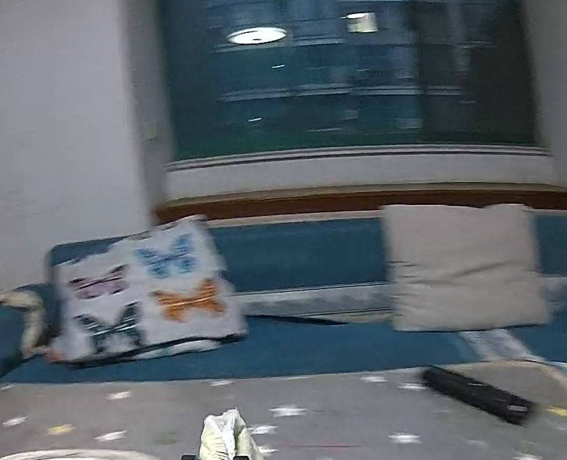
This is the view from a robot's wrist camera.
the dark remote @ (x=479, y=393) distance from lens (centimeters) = 55.7
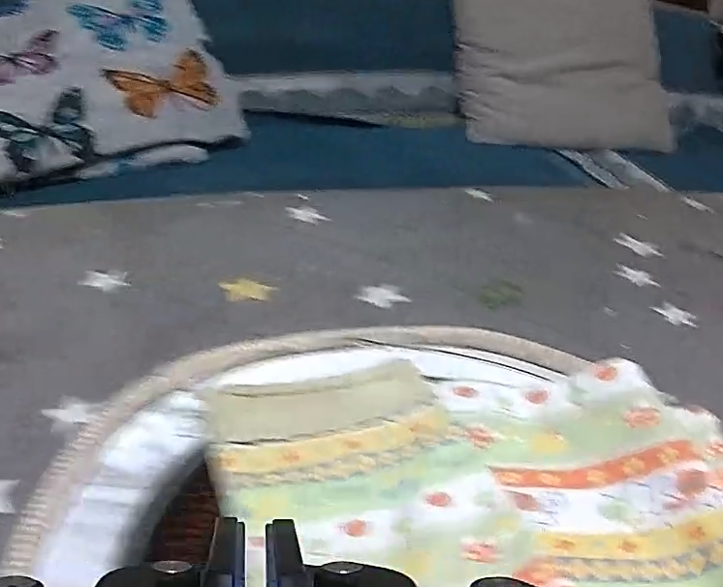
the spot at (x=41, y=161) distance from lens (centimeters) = 129.5
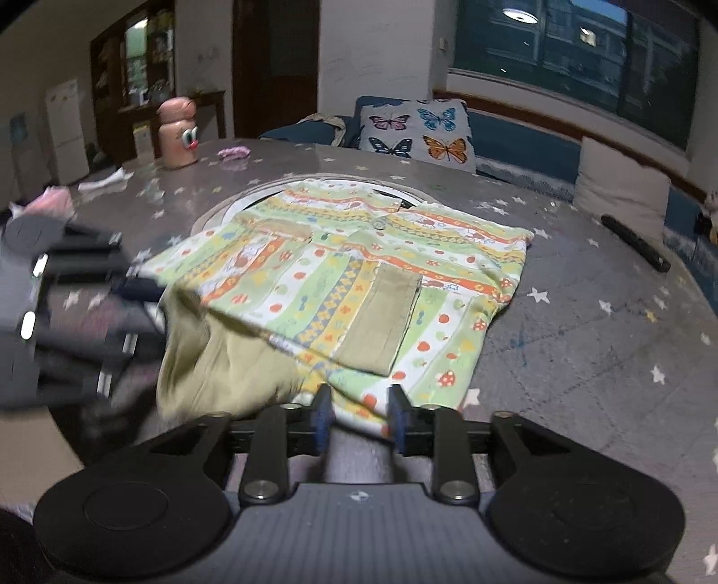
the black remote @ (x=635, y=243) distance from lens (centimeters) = 40.5
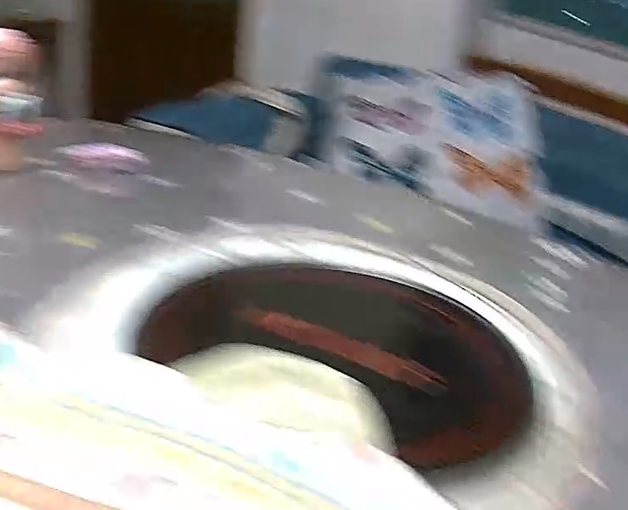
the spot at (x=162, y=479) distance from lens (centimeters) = 19.6
